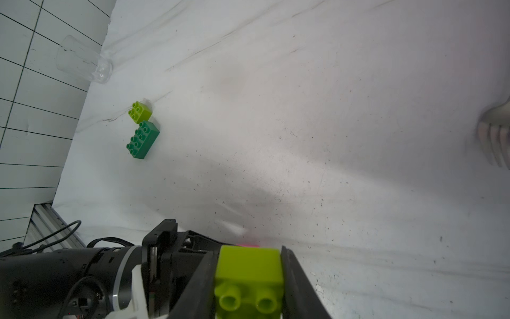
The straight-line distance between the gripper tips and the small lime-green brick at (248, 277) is 0.021 m.
